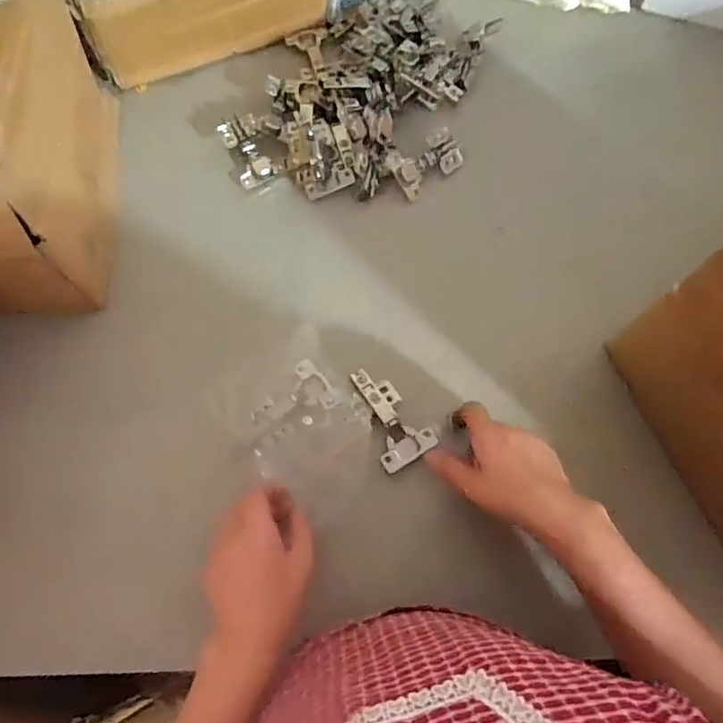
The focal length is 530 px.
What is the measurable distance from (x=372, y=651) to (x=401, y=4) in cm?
79.7

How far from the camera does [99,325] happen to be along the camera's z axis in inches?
23.58

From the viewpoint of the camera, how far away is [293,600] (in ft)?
1.349

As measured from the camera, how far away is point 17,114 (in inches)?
17.98

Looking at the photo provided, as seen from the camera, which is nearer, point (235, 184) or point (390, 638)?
point (390, 638)

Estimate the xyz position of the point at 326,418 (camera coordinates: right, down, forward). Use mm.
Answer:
(-36, 59, 540)

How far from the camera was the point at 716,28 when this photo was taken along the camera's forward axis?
0.755 m

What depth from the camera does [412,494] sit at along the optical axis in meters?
0.514

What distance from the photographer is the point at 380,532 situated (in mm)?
512

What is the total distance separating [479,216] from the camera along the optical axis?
0.657 metres

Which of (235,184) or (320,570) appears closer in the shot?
(320,570)

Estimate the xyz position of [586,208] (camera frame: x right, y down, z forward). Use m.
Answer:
(0.314, -0.213, 0.763)

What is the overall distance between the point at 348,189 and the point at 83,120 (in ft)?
1.013

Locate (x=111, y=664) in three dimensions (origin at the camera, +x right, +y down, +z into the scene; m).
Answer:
(-0.255, 0.310, 0.517)

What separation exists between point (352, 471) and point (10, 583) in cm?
36.1

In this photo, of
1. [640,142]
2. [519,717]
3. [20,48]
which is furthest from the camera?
[640,142]

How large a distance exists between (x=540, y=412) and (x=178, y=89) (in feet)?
2.083

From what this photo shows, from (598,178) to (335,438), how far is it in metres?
0.531

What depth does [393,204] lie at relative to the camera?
66.0 cm

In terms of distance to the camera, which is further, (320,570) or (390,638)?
(320,570)

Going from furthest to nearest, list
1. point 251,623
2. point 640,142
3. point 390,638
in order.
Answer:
point 640,142 > point 251,623 > point 390,638

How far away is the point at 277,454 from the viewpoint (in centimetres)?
52.3

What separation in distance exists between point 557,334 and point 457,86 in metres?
0.353
